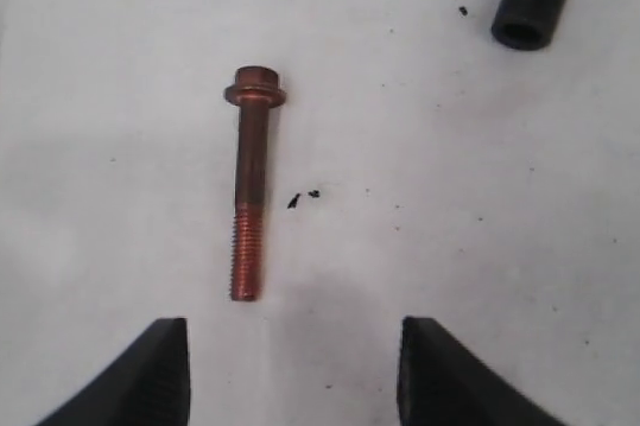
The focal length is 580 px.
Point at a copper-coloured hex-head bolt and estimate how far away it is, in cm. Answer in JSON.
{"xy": [257, 93], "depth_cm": 18.8}
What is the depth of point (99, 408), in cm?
8.2
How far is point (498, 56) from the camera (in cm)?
18.9
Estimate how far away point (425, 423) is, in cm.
10.1
